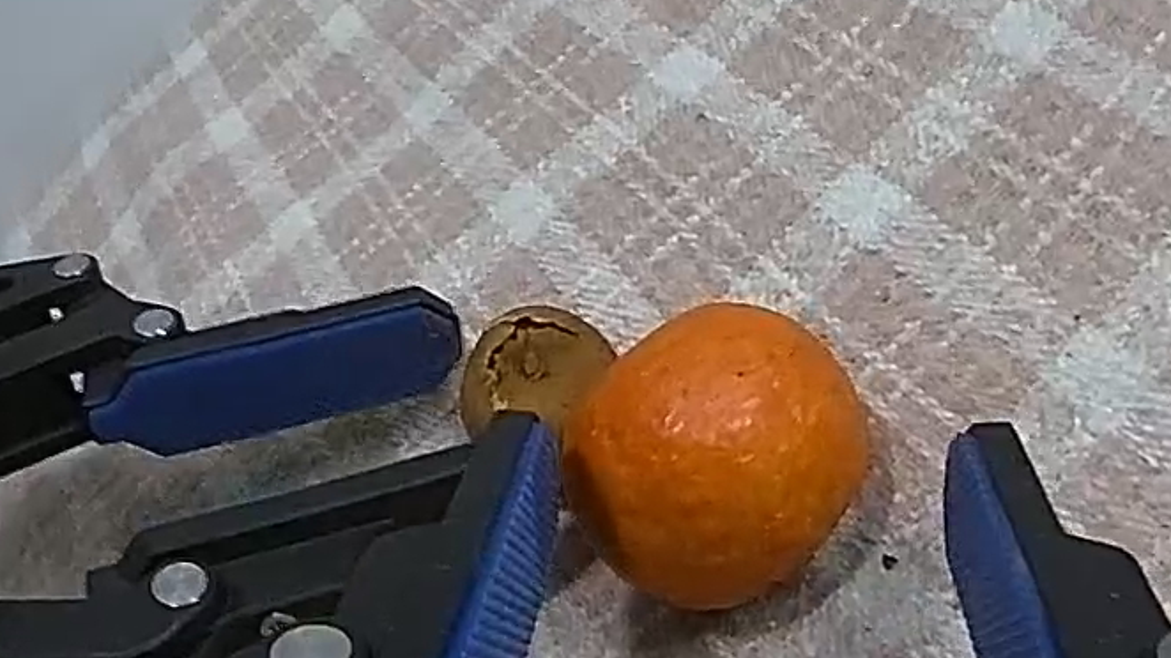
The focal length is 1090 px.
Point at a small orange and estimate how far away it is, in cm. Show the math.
Location: (715, 455)
Endpoints: (625, 575), (809, 331)
Span in pixels = sqrt((809 - 625)**2 + (575 - 331)**2) = 306 px
Real span ~ 3.7 cm
Distance from the camera = focal length * real span / span in pixels = 1090 * 3.7 / 306 = 13.2 cm
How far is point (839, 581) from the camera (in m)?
0.134
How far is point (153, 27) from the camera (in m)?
0.294
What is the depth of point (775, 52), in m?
0.192
